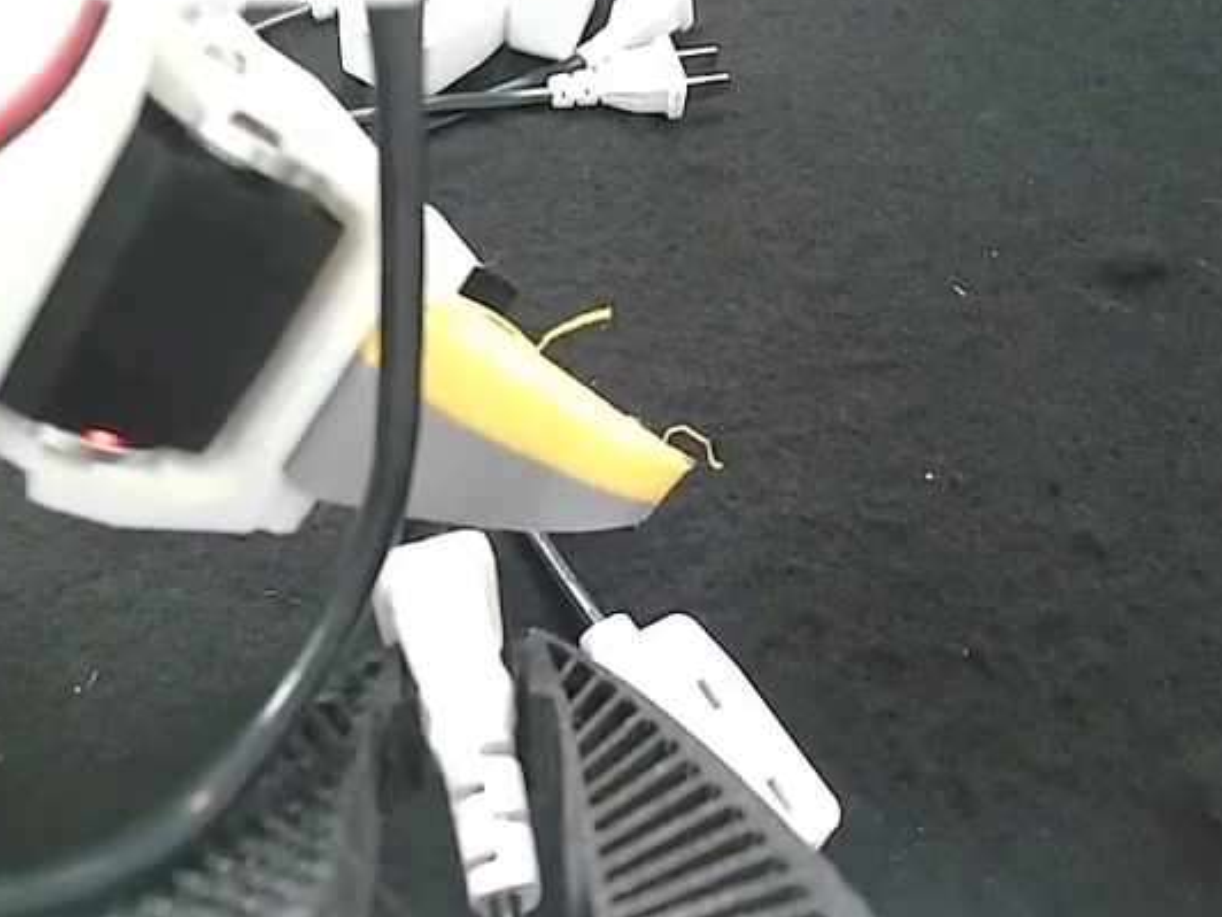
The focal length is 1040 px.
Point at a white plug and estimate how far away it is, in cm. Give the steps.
Pixel: (437, 605)
Edge pixels: (428, 540), (484, 915)
Apparent size = √((484 − 428)² + (915 − 540)²) = 379 px
Actual size ≈ 4.4 cm
Depth = focal length × actual size / apparent size = 1040 × 4.4 / 379 = 12.1 cm
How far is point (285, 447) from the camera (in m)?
0.102
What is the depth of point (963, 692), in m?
0.216
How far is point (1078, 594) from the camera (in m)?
0.231
